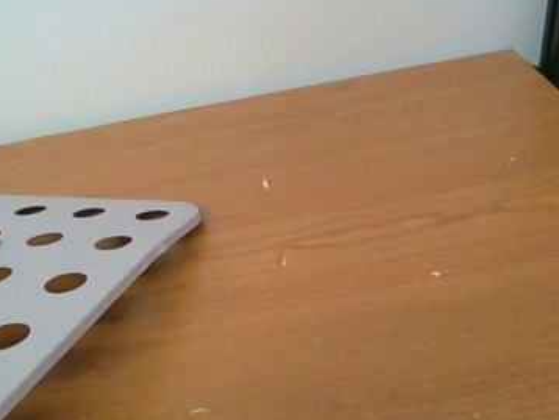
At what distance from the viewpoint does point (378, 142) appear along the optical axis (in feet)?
1.344

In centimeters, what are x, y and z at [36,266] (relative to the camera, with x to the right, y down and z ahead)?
(-11.7, 2.7, 29.0)

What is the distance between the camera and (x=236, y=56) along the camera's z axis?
48.4 cm

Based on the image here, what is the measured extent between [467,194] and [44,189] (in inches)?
11.00

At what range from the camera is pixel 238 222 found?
0.359 meters

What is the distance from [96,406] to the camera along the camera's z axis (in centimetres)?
26.1

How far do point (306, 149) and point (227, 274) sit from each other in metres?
0.128

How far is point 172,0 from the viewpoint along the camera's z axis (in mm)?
456

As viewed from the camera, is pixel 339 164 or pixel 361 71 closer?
pixel 339 164

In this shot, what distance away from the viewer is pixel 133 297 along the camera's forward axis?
316 mm

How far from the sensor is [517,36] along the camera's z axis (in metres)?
0.501

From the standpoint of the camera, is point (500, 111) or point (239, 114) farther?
point (239, 114)

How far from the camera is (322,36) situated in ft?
1.585

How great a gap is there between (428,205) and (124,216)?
171 millimetres

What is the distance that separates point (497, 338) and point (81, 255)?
0.646ft

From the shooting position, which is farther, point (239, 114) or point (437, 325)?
point (239, 114)

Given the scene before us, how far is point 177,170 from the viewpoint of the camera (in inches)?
16.39

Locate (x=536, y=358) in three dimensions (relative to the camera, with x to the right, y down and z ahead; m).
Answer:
(0.106, 0.061, 0.250)

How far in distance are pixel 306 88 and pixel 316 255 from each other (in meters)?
0.206

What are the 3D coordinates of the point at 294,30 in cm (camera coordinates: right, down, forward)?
(1.1, -13.6, 47.8)

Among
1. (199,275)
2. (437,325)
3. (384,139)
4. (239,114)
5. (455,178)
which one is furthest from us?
(239,114)

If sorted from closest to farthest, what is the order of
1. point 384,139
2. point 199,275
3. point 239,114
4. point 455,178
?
point 199,275, point 455,178, point 384,139, point 239,114

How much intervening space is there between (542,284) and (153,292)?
191mm
